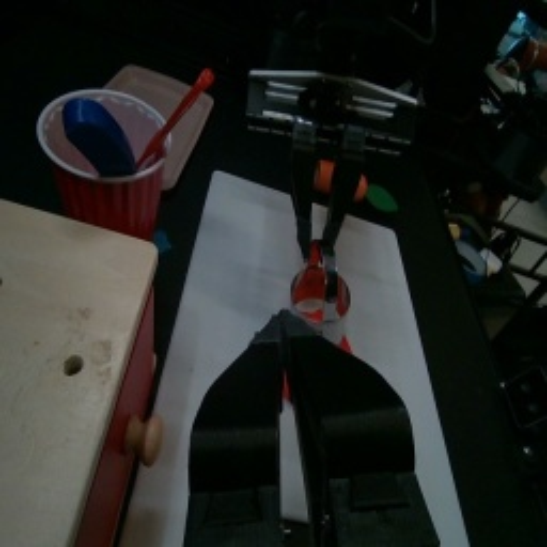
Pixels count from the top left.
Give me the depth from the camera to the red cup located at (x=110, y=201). ~24.7 centimetres.
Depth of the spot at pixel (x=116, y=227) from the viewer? ~26.0 centimetres.
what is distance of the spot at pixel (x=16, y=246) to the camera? ~17.8 centimetres.
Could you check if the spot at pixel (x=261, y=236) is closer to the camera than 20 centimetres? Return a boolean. False
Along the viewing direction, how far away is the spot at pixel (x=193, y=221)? ~37.9 centimetres.
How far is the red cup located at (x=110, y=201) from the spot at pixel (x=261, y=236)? ~18.5 centimetres.
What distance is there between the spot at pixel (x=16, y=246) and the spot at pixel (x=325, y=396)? ~18.4 centimetres.
